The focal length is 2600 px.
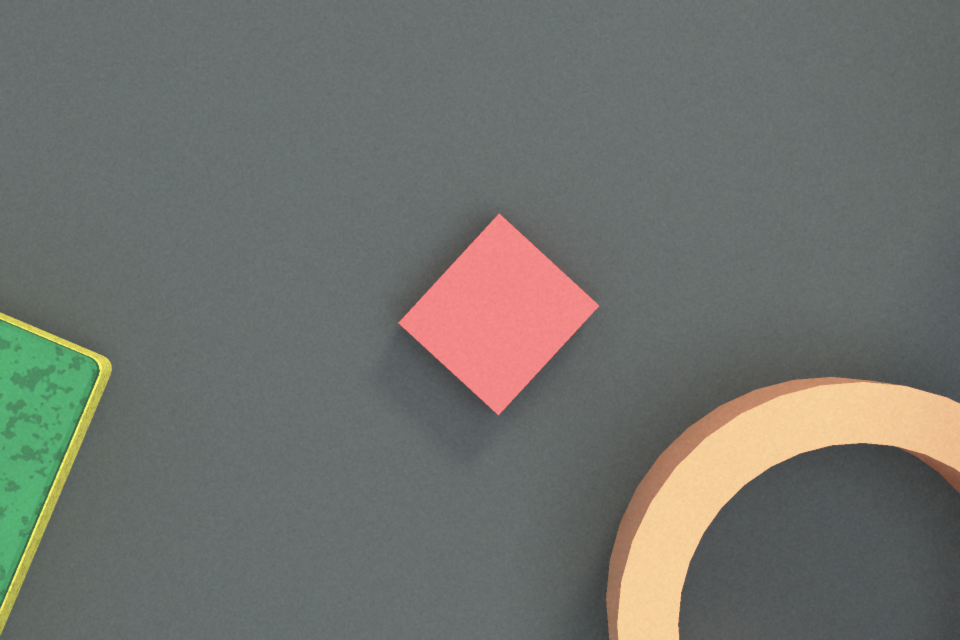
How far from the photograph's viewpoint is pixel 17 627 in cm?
58.7

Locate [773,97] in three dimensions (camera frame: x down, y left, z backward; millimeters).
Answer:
(-50, -66, -587)

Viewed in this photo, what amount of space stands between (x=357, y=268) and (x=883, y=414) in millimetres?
125

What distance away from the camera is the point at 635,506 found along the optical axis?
0.569 m

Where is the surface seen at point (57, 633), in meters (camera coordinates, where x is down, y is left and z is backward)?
(0.071, 0.095, -0.587)

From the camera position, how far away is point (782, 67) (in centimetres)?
58.7

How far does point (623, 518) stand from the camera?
584mm

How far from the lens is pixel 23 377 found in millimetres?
562

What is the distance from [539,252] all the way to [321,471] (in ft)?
0.233

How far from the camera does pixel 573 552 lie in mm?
587

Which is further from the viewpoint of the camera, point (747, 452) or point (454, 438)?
point (454, 438)

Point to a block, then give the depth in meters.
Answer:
(498, 314), 0.571 meters

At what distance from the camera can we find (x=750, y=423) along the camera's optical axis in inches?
21.22

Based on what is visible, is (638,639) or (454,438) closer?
(638,639)

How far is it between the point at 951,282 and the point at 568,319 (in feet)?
0.291

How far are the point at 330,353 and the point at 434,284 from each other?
3.2 cm

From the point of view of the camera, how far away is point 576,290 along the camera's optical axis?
0.571 metres
